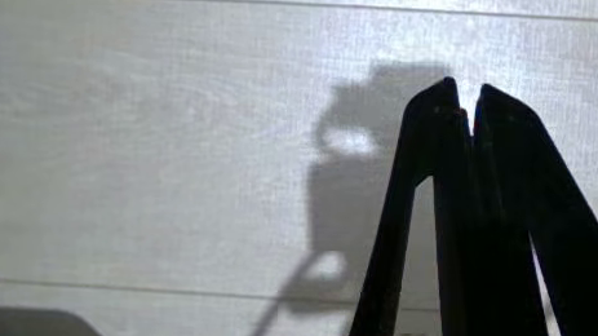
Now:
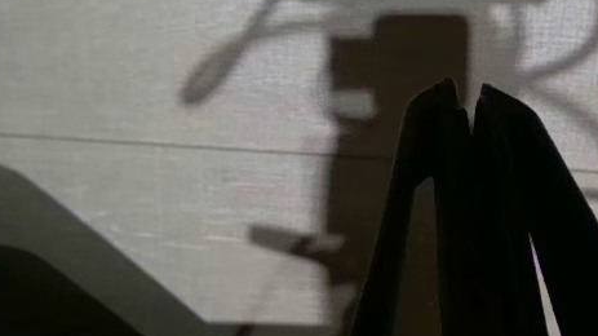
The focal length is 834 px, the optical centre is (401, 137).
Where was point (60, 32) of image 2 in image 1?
[132, 199]
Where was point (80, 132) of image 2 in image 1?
[137, 282]
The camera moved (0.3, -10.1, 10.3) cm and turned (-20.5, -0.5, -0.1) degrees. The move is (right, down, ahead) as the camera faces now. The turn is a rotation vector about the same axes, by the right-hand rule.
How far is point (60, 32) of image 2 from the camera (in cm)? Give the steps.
Match in image 1: (132, 199)
Lens distortion: small
Corrected for the turn = (132, 199) rotated by (20.5, 0.5, 0.1) degrees = (130, -106)
Disparity in y = -106 - 32 = -138 px
Pixels from centre = -106 - 137 = -243 px
Depth = (focal length · move down - pixels from centre · move ahead) / disparity = (834 · (-10.1) - (-243) · 10.3) / (-138) = (-8423.4 - (-2502.9)) / (-138) = -5920.5 / (-138) = 42.9 cm
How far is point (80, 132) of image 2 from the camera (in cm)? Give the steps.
Match in image 1: (137, 282)
Lens distortion: small
Corrected for the turn = (137, 282) rotated by (20.5, 0.5, 0.1) degrees = (144, -20)
Disparity in y = -20 - 132 = -152 px
Pixels from centre = -20 - 137 = -157 px
Depth = (focal length · move down - pixels from centre · move ahead) / disparity = (834 · (-10.1) - (-157) · 10.3) / (-152) = (-8423.4 - (-1617.1)) / (-152) = -6806.3 / (-152) = 44.8 cm
